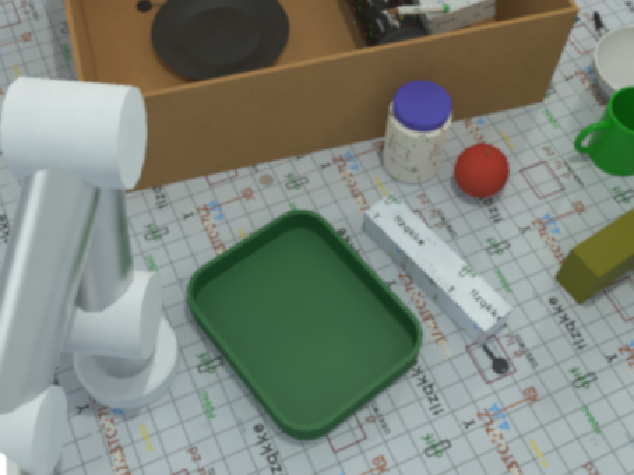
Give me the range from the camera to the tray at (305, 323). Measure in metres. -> ~0.921 m
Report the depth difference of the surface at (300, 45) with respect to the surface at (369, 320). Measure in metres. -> ~0.225 m
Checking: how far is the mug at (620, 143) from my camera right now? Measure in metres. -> ~0.989 m
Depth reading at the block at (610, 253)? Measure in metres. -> ~0.896 m
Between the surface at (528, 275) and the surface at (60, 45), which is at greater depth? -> the surface at (60, 45)
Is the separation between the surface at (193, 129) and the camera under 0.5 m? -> nope
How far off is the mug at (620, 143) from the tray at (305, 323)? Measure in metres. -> ~0.461 m
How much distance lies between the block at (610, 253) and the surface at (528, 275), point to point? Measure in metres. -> ~0.105 m
